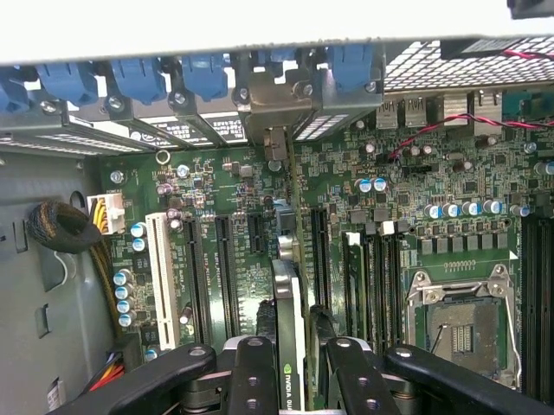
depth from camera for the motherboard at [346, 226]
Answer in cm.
22 cm
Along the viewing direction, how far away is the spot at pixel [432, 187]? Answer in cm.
23 cm
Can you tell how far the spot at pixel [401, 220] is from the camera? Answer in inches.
9 in
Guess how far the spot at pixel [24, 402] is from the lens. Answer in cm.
15 cm
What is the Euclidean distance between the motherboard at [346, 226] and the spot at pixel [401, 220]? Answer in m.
0.04 m
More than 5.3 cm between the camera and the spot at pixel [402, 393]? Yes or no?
yes
